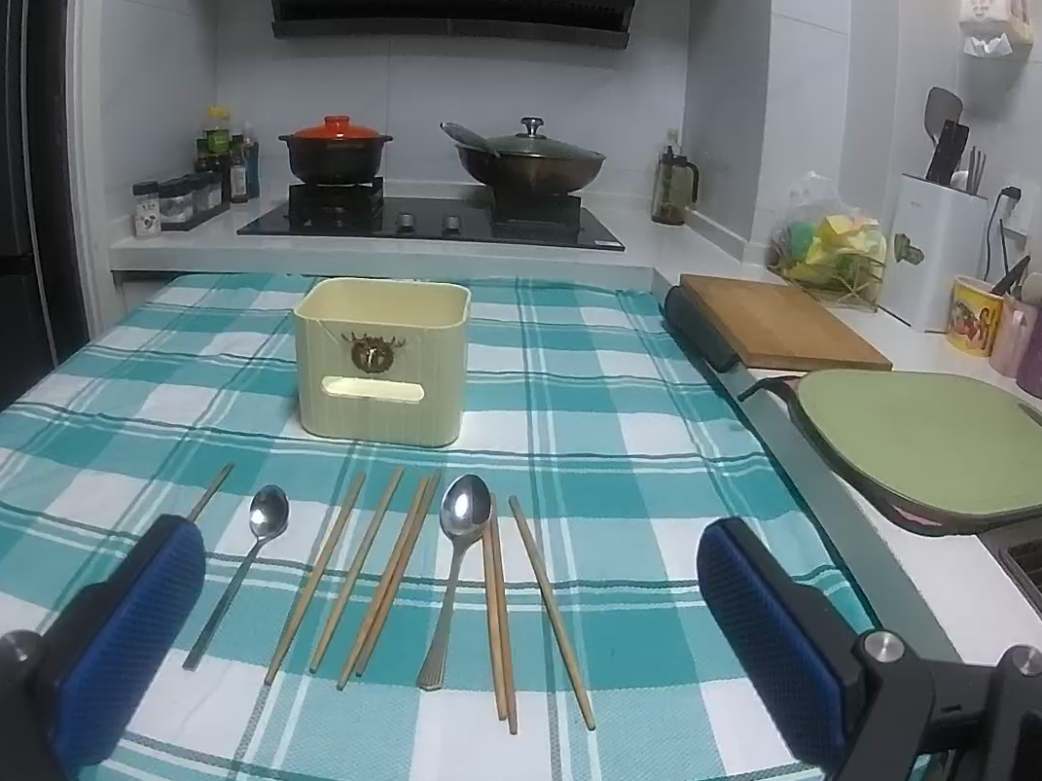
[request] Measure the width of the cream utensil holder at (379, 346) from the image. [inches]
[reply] 6.2
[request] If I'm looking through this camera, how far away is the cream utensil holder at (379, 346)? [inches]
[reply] 20.9
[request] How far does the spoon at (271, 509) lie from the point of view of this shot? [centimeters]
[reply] 44.2
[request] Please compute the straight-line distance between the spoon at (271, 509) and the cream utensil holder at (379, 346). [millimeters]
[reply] 173
